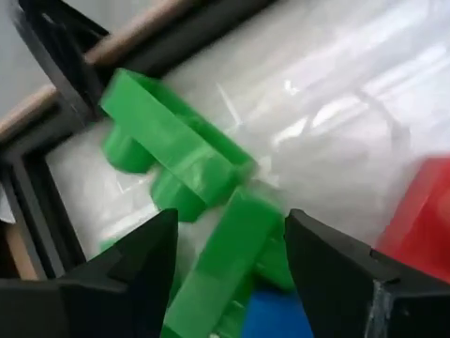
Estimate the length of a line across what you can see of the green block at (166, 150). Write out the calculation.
Actual span ≈ 7.3 cm
Opposite edges: (102, 98), (226, 199)
Apparent span = √((226 − 102)² + (199 − 98)²) = 160 px
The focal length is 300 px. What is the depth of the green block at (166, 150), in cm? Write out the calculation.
Depth = focal length × actual span / apparent span = 300 × 7.3 / 160 = 13.7 cm
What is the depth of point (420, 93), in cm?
12.8
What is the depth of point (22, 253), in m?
0.192
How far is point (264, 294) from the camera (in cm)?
12.5
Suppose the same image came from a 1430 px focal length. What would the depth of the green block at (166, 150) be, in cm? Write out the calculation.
Depth = focal length × actual span / apparent span = 1430 × 7.3 / 160 = 65.2 cm
